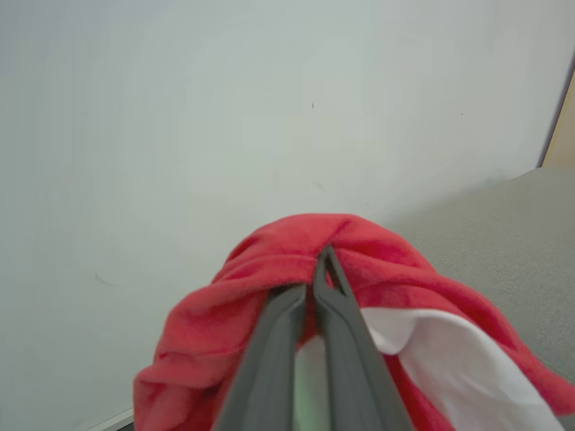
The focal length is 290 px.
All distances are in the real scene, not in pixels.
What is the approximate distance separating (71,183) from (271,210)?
331 mm

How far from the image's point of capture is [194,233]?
0.530 m

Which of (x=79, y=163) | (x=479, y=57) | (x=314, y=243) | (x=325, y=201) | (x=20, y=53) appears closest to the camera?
(x=314, y=243)

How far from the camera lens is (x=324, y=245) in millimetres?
109

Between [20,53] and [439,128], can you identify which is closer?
[20,53]

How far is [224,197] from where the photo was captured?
0.539 m

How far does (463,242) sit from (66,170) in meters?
0.676

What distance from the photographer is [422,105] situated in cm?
74.3

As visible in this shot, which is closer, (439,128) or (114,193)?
(114,193)

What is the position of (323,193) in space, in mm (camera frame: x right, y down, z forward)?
(82, -50, 667)

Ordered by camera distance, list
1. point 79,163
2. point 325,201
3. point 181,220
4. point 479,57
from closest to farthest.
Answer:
point 79,163 → point 181,220 → point 325,201 → point 479,57

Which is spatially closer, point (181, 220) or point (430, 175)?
point (181, 220)

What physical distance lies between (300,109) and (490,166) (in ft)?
3.009

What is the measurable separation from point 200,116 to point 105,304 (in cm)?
34.7

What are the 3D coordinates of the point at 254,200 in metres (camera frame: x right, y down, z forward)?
(-0.064, -0.030, 0.575)

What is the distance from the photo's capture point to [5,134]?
0.355m

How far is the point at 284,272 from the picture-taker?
95mm

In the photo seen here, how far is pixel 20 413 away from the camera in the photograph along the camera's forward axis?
18.18 inches

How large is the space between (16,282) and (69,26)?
1.136 feet

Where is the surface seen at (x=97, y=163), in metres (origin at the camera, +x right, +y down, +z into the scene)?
(-0.265, -0.072, 0.417)

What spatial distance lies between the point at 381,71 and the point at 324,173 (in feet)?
0.830

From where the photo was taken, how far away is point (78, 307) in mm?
464

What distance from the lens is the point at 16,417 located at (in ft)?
1.508
